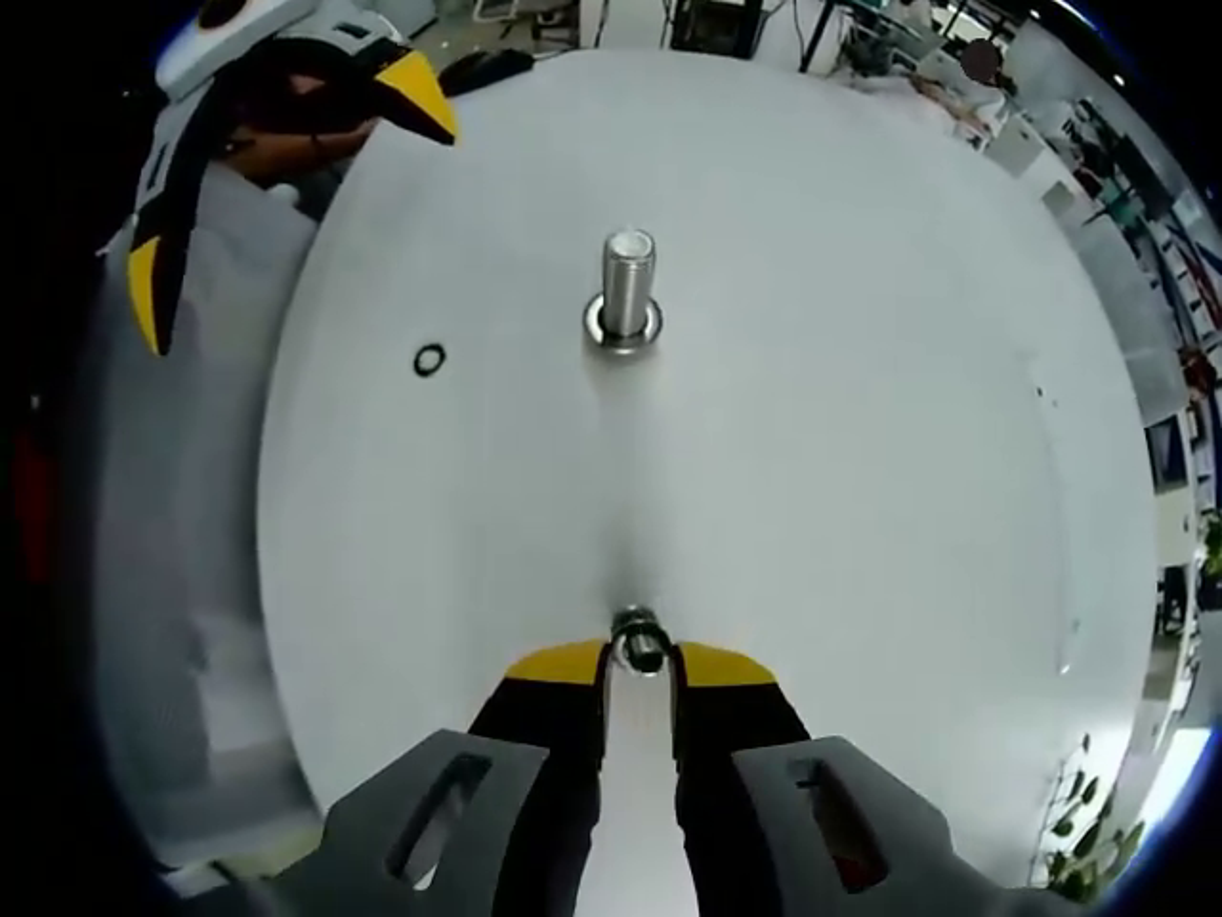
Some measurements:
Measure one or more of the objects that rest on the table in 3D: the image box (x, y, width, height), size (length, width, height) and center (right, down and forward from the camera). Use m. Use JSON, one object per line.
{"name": "silver metal bolt", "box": [584, 229, 79, 126], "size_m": [0.034, 0.022, 0.066], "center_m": [0.005, -0.062, 0.159]}

